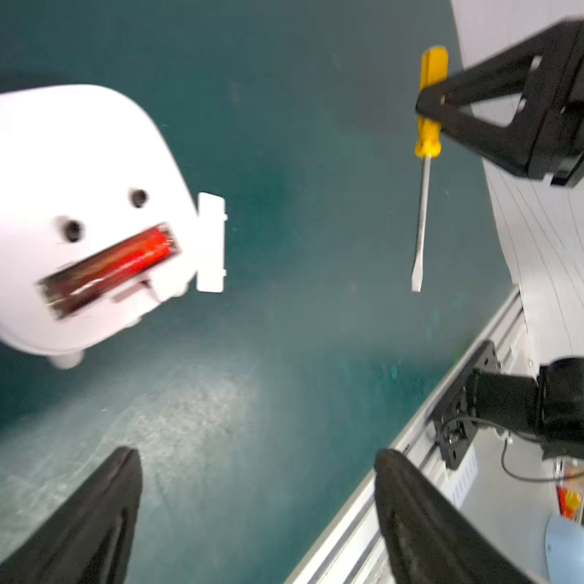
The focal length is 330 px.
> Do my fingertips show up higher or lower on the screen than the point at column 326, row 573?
Higher
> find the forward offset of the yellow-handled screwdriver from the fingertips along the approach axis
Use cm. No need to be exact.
19 cm
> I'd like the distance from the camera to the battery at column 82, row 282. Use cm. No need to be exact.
12 cm
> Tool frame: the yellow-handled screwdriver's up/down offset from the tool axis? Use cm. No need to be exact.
Up: 7 cm
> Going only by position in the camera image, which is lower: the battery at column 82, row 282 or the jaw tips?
The jaw tips
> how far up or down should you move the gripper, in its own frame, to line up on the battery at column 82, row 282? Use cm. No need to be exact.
Up: 3 cm
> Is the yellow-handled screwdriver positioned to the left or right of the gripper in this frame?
Right
